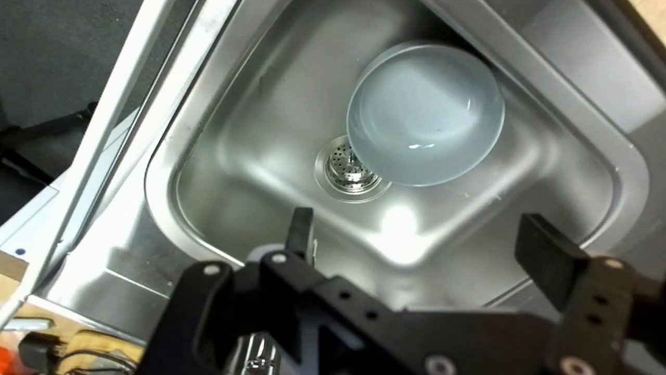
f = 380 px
Is the camera closer to the spot at column 378, row 212 than to the spot at column 268, row 18?
Answer: No
Which is closer to where the photo was taken from, the pale bowl or the spot at column 370, row 222? Tell me briefly.
Answer: The pale bowl, I think.
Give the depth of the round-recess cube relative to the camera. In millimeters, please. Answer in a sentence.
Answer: I can't see the round-recess cube here.
